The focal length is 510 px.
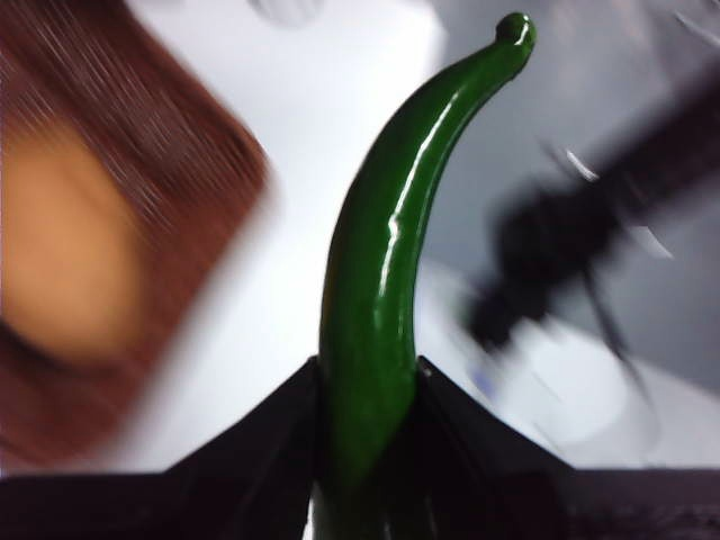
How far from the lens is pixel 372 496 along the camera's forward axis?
101 mm

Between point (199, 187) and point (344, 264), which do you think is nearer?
point (344, 264)

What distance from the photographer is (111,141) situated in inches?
13.01

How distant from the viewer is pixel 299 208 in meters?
0.46

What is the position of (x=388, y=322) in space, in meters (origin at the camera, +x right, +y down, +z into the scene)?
(0.004, 0.011, 0.107)

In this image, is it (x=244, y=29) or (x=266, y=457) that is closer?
(x=266, y=457)

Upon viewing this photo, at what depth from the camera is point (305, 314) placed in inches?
16.14

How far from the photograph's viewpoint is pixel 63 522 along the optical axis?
5.2 cm

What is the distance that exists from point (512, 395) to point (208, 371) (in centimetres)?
27.6

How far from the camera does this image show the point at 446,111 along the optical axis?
0.410ft

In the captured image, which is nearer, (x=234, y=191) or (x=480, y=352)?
(x=234, y=191)

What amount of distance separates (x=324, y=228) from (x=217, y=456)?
385mm

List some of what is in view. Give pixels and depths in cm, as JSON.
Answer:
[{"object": "blurred basket", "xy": [146, 146], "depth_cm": 33.3}, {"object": "glossy green cucumber", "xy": [388, 260], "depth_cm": 10.9}]

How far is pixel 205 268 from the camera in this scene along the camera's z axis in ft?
1.07

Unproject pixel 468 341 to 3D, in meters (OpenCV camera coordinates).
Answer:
(0.095, 0.067, 0.484)

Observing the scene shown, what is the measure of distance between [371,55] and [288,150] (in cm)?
19.4

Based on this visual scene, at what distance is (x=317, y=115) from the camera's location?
52.5 centimetres

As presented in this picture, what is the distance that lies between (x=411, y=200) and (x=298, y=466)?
0.06 meters
